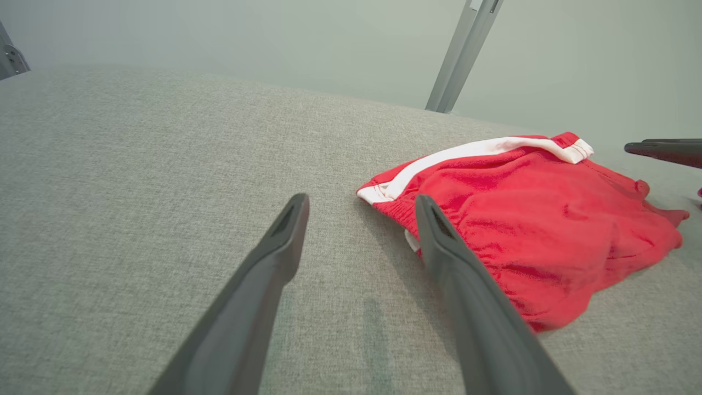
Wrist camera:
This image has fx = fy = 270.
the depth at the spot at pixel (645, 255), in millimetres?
196 millimetres
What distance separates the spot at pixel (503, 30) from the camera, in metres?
0.557 metres
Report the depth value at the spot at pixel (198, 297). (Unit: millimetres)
134 millimetres
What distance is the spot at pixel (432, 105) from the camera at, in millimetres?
669 millimetres
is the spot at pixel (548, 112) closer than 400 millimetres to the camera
No
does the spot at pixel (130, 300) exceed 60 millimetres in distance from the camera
Yes
